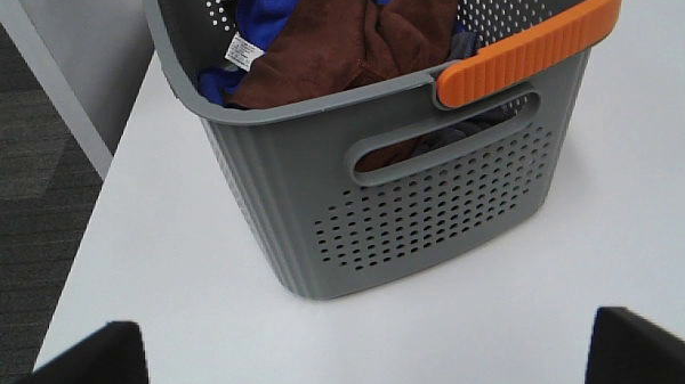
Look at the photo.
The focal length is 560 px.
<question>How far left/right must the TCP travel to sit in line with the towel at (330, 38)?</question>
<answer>2.3 cm to the left.</answer>
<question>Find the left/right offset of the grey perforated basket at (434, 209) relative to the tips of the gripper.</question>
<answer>5.1 cm to the right.</answer>
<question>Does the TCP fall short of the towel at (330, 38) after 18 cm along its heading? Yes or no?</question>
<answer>Yes.</answer>
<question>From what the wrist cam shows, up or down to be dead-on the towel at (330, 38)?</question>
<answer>Up.</answer>
